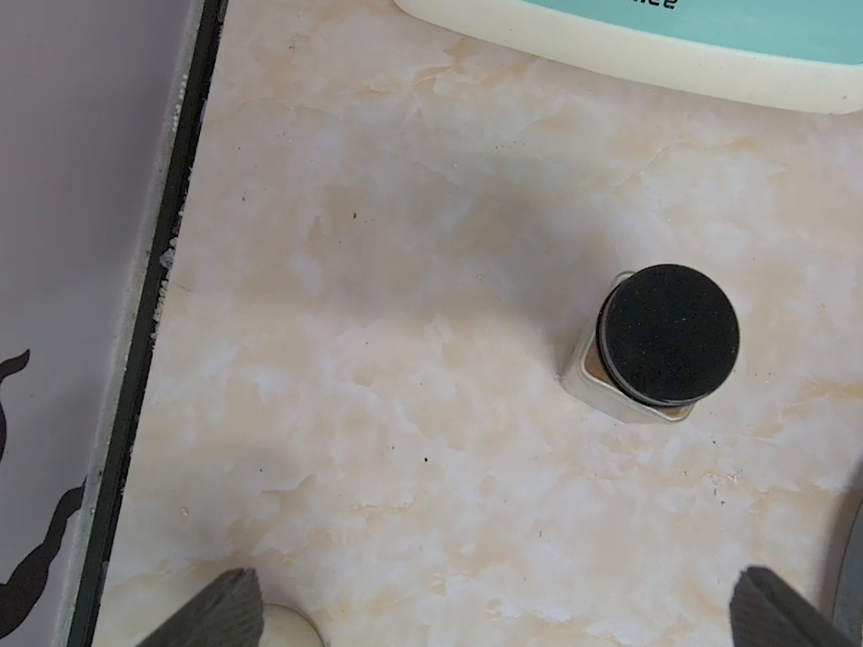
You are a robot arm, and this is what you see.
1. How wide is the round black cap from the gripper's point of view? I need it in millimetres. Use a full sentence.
The real width of the round black cap is roughly 44 mm.
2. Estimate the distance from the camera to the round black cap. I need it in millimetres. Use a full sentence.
The round black cap appears at a camera distance of 157 mm.
